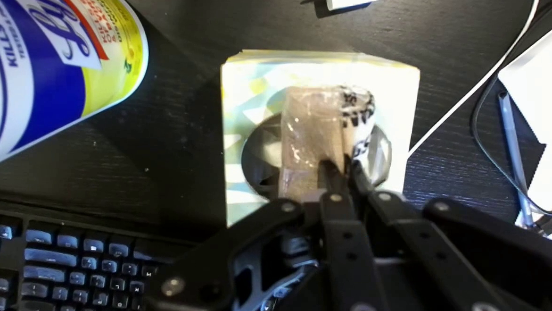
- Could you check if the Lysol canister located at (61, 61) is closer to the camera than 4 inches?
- No.
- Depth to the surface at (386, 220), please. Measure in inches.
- Roughly 4.6 inches.
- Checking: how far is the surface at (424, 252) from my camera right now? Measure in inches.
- Roughly 3.6 inches.
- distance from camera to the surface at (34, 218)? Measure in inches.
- Roughly 13.0 inches.
